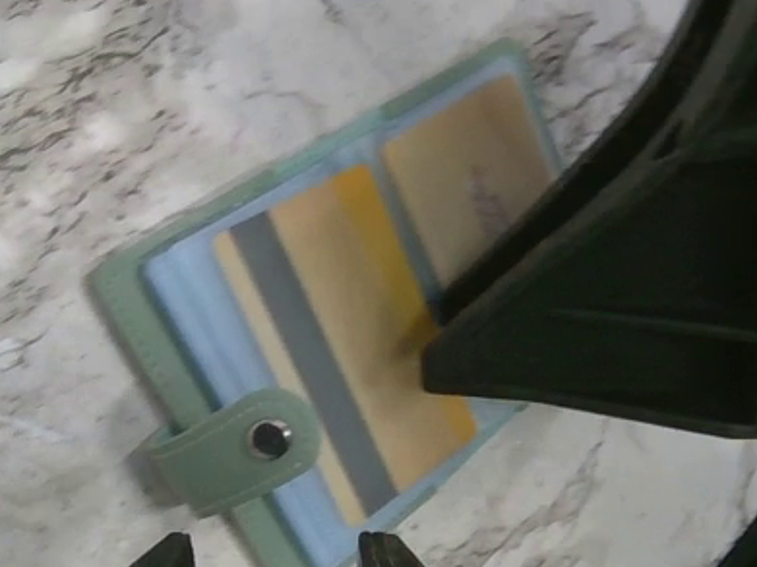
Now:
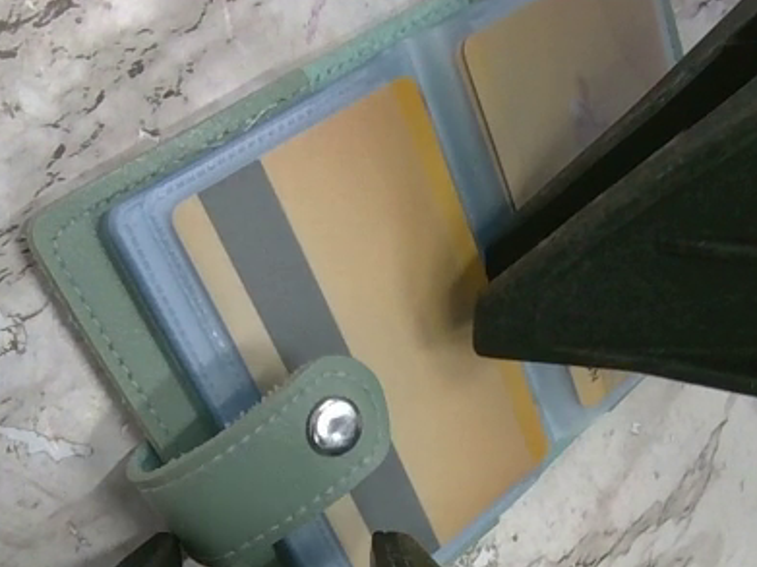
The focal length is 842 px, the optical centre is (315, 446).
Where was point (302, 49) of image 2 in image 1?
[230, 160]
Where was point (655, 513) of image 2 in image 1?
[541, 516]
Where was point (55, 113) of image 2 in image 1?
[51, 206]
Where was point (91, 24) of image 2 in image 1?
[77, 148]
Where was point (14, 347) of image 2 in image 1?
[21, 362]
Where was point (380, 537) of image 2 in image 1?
on the gripper
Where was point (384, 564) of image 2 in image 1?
on the gripper
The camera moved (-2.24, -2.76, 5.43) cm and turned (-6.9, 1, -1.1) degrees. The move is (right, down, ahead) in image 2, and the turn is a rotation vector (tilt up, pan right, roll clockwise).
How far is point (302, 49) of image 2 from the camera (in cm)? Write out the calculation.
In image 1: (230, 160)
Lens distortion: small
With the camera's turn undone = (230, 160) rotated by (6.9, -1, 1.1) degrees = (217, 39)
Disparity in x = 217 - 302 = -85 px
Pixels from centre = 217 - 315 = -98 px
Depth = (focal length * move right - pixels from centre * move ahead) / disparity = (842 * (-2.24) - (-98) * 5.43) / (-85) = (-1886.08 - (-532.14)) / (-85) = -1353.94 / (-85) = 15.9 cm
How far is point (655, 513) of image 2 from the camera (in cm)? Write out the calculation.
In image 1: (541, 516)
Lens distortion: small
With the camera's turn undone = (541, 516) rotated by (6.9, -1, 1.1) degrees = (524, 418)
Disparity in x = 524 - 655 = -131 px
Pixels from centre = 524 - 315 = 209 px
Depth = (focal length * move right - pixels from centre * move ahead) / disparity = (842 * (-2.24) - 209 * 5.43) / (-131) = (-1886.08 - 1134.87) / (-131) = -3020.95 / (-131) = 23.1 cm
